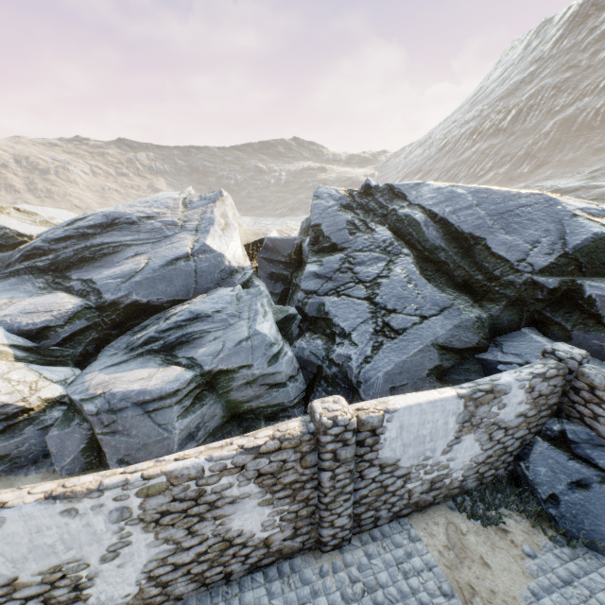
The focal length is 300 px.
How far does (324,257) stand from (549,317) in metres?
7.76

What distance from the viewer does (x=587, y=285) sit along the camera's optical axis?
27.2ft

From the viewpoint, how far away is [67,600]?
4.75 meters

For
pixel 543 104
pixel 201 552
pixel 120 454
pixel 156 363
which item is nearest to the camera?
pixel 201 552

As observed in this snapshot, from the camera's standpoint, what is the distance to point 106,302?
1150 centimetres

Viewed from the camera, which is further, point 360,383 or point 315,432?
point 360,383

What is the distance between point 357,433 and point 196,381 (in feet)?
15.6

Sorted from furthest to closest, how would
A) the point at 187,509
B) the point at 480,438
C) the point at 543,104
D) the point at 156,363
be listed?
the point at 543,104
the point at 156,363
the point at 480,438
the point at 187,509

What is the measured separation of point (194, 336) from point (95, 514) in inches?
232

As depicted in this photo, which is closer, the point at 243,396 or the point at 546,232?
the point at 243,396

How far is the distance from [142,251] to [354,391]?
37.9 ft

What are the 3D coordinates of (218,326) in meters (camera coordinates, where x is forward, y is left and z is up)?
(10.07, 2.79, -0.80)

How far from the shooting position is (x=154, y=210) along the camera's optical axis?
1669 cm

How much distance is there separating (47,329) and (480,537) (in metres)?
13.7

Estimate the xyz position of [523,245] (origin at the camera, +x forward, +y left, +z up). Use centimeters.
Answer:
(988, -721, 187)

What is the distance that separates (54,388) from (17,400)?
921 millimetres

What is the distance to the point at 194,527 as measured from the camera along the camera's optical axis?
16.7ft

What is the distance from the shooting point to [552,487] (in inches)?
264

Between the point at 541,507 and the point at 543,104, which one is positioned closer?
the point at 541,507

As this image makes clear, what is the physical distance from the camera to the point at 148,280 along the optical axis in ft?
39.5

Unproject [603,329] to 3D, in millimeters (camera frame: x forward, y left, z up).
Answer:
(8094, -8056, -721)

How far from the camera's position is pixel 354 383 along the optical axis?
8.98m

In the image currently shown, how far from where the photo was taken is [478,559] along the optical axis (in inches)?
235
